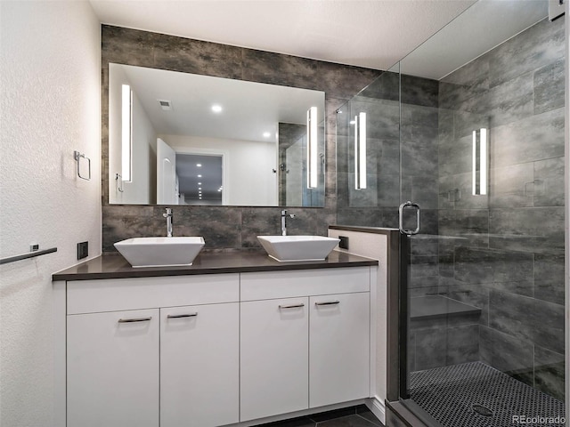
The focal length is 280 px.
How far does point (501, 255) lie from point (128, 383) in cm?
188

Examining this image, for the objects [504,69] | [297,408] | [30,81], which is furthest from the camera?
[297,408]

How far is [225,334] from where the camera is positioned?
4.92 feet

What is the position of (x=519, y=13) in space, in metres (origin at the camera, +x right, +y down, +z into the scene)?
(1.04, -0.88, 1.26)

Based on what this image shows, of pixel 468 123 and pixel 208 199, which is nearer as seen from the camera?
pixel 468 123

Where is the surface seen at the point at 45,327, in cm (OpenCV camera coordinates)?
(-104, 50, 124)

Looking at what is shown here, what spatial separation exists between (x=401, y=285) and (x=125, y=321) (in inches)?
58.4

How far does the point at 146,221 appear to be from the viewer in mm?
2031

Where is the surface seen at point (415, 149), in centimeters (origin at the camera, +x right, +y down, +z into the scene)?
(82, -41, 179)

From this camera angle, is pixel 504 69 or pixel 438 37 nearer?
pixel 504 69

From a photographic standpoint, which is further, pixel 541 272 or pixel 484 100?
pixel 484 100

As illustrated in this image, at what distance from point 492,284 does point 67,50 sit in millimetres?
2413

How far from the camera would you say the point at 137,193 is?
202cm

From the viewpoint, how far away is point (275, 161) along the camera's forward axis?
229cm

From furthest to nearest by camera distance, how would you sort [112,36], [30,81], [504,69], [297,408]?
1. [112,36]
2. [297,408]
3. [504,69]
4. [30,81]

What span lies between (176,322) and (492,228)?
160 cm

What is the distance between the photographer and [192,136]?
2137 mm

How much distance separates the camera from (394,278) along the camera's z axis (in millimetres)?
1664

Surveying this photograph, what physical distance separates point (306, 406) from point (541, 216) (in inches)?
59.3

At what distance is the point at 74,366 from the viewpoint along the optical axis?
1.32 m

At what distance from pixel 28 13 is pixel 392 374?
239 centimetres

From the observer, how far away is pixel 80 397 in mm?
1322

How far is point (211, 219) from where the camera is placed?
216 cm
